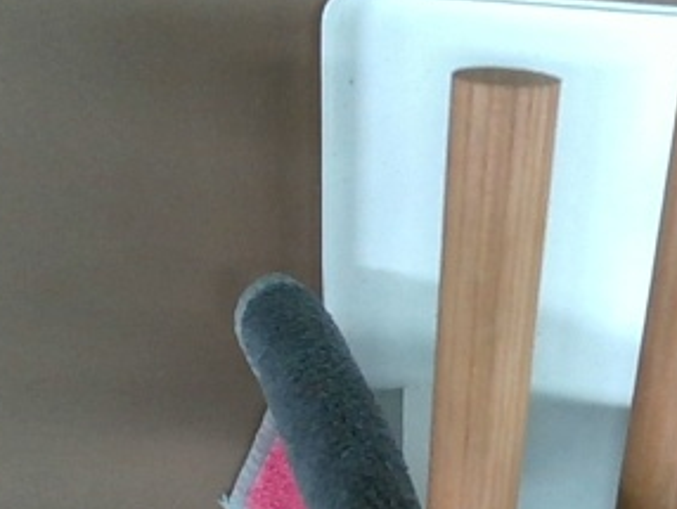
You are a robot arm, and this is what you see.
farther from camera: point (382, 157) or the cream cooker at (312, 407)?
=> Not visible
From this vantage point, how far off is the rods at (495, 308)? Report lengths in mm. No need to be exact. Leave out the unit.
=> 127
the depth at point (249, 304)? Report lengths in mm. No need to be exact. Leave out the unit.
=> 247
